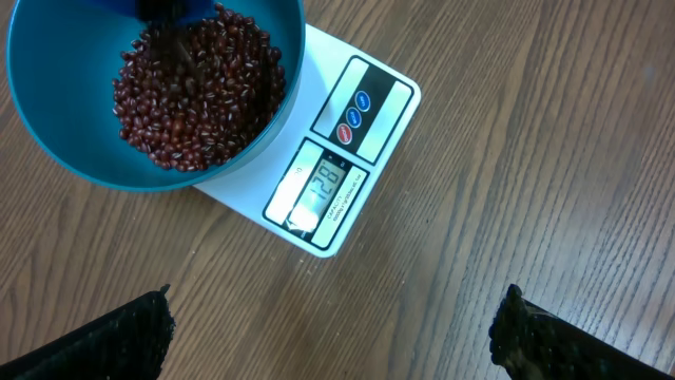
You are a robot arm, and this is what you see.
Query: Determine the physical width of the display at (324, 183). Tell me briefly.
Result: The display at (324, 183) is roughly 20 mm across.
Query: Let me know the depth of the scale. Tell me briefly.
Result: From the lens, the scale is about 255 mm away.
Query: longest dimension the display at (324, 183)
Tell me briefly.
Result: The physical length of the display at (324, 183) comes to roughly 56 mm.
